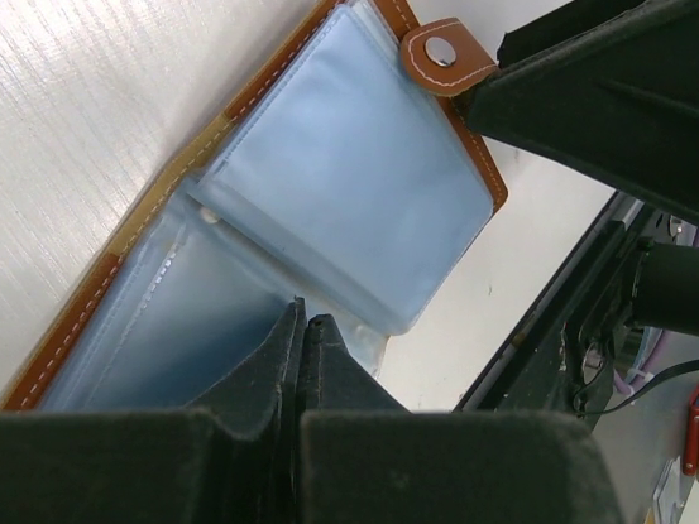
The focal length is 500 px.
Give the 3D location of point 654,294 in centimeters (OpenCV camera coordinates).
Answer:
(21.4, 2.3, 35.1)

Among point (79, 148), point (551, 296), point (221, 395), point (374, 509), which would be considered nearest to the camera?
point (374, 509)

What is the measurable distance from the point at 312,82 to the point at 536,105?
62 millimetres

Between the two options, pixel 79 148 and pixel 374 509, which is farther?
pixel 79 148

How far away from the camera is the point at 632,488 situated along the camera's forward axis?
1.631 ft

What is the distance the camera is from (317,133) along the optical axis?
13.1 cm

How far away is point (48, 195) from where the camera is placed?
10.4 centimetres

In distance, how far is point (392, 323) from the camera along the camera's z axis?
166 millimetres

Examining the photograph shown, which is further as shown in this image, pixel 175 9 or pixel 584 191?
pixel 584 191

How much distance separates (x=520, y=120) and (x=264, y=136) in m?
0.073

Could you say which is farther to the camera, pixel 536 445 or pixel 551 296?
pixel 551 296

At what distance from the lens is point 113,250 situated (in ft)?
0.373

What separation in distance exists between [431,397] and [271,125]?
146mm

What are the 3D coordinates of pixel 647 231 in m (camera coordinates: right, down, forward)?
(0.226, -0.023, 0.379)

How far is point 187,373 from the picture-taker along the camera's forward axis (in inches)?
5.07

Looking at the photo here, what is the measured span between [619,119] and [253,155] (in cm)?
9.5

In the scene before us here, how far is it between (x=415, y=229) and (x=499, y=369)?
15.1 centimetres

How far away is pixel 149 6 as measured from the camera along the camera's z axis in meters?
0.113

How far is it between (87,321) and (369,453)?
0.330 ft

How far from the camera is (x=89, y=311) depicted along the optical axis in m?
0.112

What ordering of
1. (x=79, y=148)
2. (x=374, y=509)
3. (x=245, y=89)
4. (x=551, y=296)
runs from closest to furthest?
1. (x=374, y=509)
2. (x=79, y=148)
3. (x=245, y=89)
4. (x=551, y=296)

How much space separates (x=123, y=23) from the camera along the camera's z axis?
109mm

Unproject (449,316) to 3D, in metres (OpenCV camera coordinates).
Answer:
(0.044, 0.024, 0.220)
